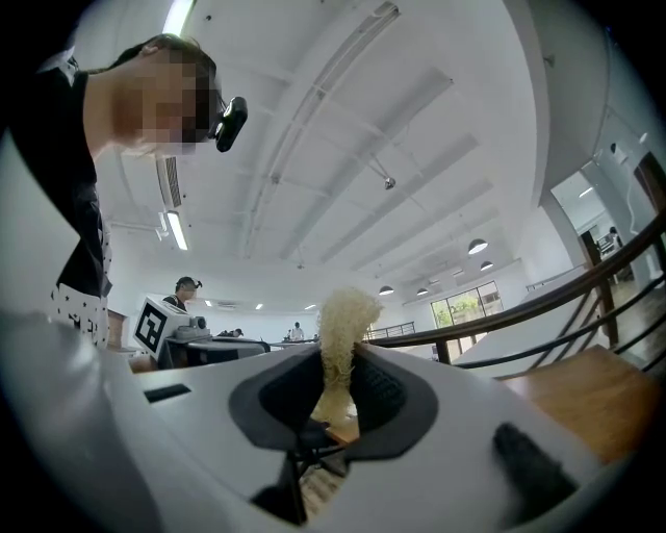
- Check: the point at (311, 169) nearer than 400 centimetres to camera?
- Yes
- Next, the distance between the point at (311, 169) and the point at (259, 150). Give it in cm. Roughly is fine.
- 96 centimetres
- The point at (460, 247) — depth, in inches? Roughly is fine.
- 210 inches
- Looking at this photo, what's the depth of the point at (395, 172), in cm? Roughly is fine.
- 290 centimetres
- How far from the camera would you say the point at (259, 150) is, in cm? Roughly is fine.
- 196 centimetres
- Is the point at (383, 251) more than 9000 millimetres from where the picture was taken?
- No
